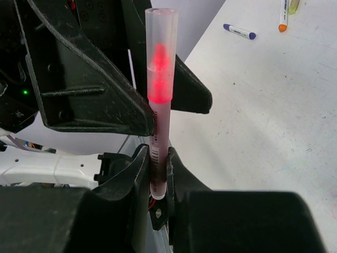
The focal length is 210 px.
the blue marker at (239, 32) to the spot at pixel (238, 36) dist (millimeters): 11
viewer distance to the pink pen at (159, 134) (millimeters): 113
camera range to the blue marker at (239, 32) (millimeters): 448
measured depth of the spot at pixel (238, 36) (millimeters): 455
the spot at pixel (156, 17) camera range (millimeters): 76
